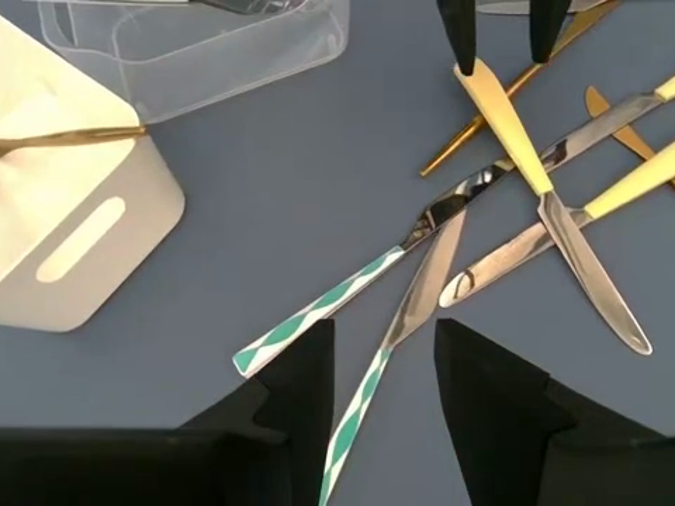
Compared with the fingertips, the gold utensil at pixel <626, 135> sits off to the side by 178 millimeters to the right.
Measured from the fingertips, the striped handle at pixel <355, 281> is 165 millimeters away.
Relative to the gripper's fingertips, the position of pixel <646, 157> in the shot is higher.
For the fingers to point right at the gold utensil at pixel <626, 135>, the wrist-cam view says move up.
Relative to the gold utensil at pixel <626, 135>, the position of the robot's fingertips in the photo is lower.
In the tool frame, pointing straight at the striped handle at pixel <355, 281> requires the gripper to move down.
